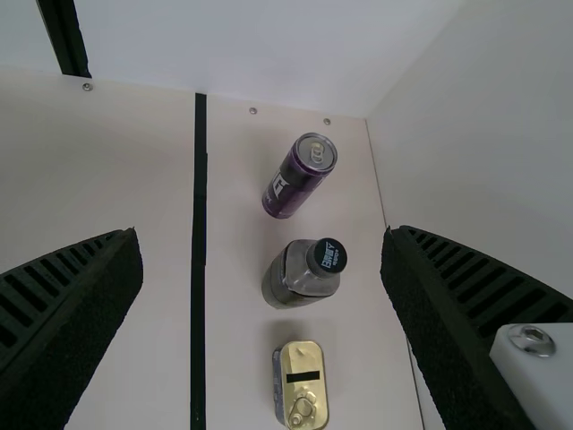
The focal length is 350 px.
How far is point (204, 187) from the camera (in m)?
0.53
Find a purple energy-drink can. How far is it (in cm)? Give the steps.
Location: (309, 161)
Endpoints: (281, 164), (315, 187)
Size in pixels = √((315 - 281)² + (187 - 164)²) = 41 px
Actual size ≈ 5.2 cm
Depth = focal length · actual size / size in pixels = 350 · 5.2 / 41 = 44.4 cm
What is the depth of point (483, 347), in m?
0.06
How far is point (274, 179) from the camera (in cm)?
48.9
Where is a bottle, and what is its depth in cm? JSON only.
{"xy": [303, 275], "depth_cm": 37.8}
